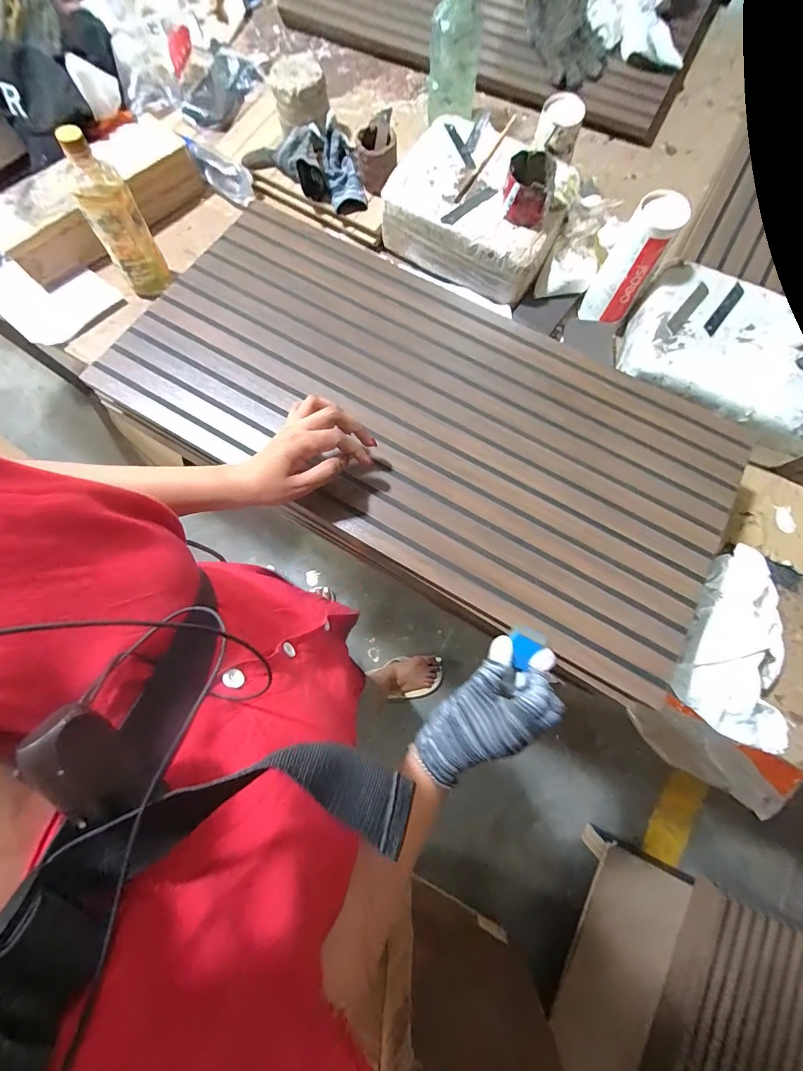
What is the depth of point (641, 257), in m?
0.55
